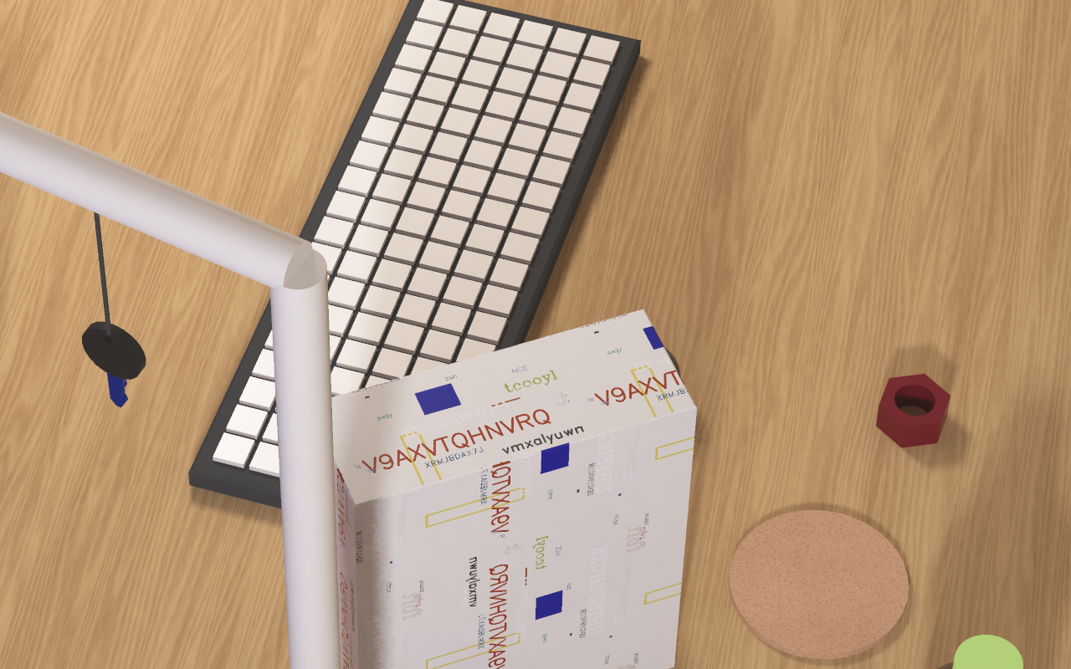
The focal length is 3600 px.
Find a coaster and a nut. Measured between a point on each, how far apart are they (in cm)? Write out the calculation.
Coaster: pixel (818, 584), depth ≈ 174.1 cm
Nut: pixel (917, 396), depth ≈ 181.4 cm
Gap in the image plane ≈ 10.6 cm
Depth gap = 181.4 - 174.1 = 7.3 cm
Total distance = sqrt(gap in the image plane^2 + depth gap^2) = sqrt(10.6^2 + 7.3^2) = 12.9 cm
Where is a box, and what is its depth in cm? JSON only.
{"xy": [517, 508], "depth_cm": 156.9}
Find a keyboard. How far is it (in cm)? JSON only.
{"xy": [437, 211], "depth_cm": 188.0}
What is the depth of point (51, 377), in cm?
182.0
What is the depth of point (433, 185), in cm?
189.3
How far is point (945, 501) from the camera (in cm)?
178.1
